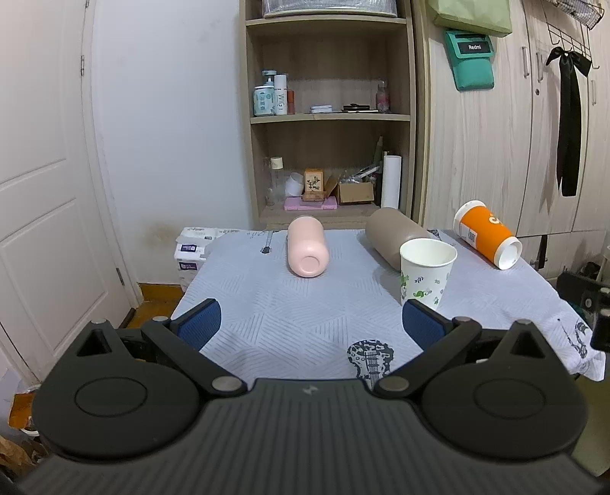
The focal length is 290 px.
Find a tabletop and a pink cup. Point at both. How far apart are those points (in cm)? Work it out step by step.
Tabletop: at (289, 304), depth ≈ 36.3 cm
Pink cup: at (307, 246), depth ≈ 40.0 cm
Gap in the image plane ≈ 7.8 cm
Depth gap = 40.0 − 36.3 = 3.7 cm
Straight-line distance = √(gap in the image plane² + depth gap²) = √(7.8² + 3.7²) = 8.6 cm
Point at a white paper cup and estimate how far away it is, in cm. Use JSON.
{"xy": [426, 271], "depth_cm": 29.8}
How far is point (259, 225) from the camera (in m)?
0.894
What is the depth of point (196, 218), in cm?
126.4
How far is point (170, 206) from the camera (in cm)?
124.4
